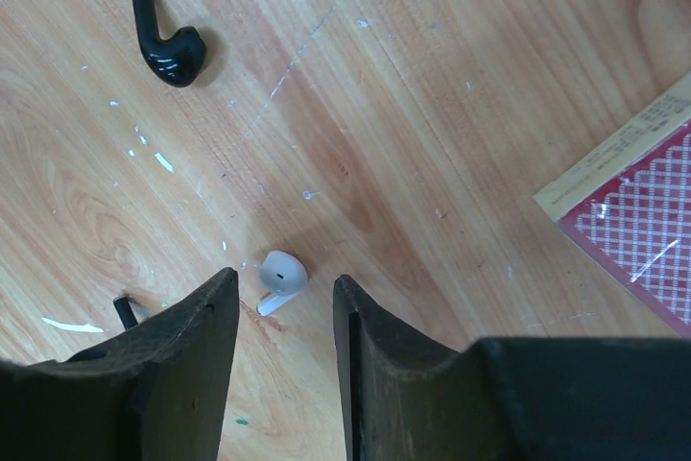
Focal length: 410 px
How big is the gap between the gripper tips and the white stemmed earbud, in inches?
0.3 in
